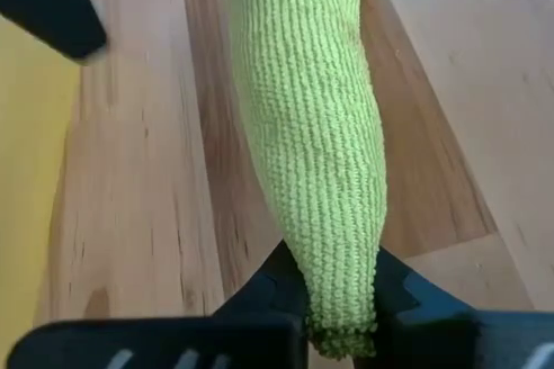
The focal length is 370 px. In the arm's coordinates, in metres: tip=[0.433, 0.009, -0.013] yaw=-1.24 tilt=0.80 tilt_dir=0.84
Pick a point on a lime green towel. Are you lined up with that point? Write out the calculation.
Lime green towel: pixel (314, 145)
Spot straight below the gripper: (326, 242)
Offset right in the image ≈ 0.013 m, ignoring height (the point only appears left of the landing spot because of the viewpoint)
Offset up in the image ≈ 0.013 m
Image right, in the arm's axes = (cos(yaw), sin(yaw)) = (cos(-1.24), sin(-1.24)) = (0.325, -0.946)
Image up, in the arm's axes = (-sin(yaw), cos(yaw)) = (0.946, 0.325)
Move = offset right × image right + offset up × image up = 0.013 × (0.325, -0.946) + 0.013 × (0.946, 0.325) = (0.017, -0.008) m
Goal = tip + move = (0.433, 0.009) + (0.017, -0.008) = (0.450, 0.001) m
Length of the move = √(0.017² + (-0.008)²) = 0.019 m
Lined up (within 0.02 m)? 0.019 < 0.02, so yes
